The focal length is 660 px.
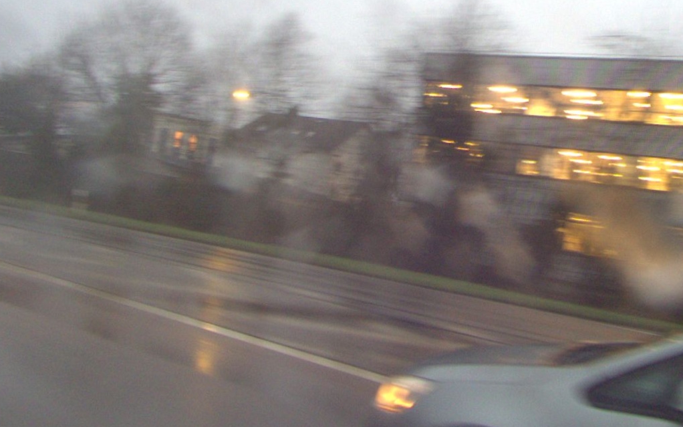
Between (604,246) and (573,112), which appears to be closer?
(604,246)

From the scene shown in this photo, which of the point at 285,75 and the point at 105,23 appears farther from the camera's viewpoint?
the point at 105,23

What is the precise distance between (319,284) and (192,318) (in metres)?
5.52

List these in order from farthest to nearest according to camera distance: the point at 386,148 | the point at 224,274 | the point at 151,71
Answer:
1. the point at 151,71
2. the point at 386,148
3. the point at 224,274

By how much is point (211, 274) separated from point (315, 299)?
2.54m

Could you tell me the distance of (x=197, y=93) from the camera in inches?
1187

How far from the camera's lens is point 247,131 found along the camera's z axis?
95.2ft

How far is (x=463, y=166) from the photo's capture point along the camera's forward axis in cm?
2196

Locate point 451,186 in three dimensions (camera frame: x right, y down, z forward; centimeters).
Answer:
(427, -101, 2523)

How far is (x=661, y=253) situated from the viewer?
1751cm

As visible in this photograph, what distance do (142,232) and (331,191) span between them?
6859mm

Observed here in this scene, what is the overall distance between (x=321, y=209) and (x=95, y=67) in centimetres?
1564

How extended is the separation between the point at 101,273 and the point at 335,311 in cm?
388

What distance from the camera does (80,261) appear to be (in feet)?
41.2

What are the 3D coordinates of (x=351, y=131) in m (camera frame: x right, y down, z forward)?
(0.44, -3.11, 26.28)

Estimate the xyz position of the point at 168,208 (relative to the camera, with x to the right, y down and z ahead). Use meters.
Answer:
(-7.51, -0.19, 30.52)

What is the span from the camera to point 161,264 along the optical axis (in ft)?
44.9

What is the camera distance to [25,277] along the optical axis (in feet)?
32.3

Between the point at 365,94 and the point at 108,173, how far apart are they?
14826mm

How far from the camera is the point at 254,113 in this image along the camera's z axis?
26671 millimetres

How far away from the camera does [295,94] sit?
91.6 ft

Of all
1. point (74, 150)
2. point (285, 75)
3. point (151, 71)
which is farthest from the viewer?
point (74, 150)

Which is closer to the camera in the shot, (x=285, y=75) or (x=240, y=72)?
(x=285, y=75)
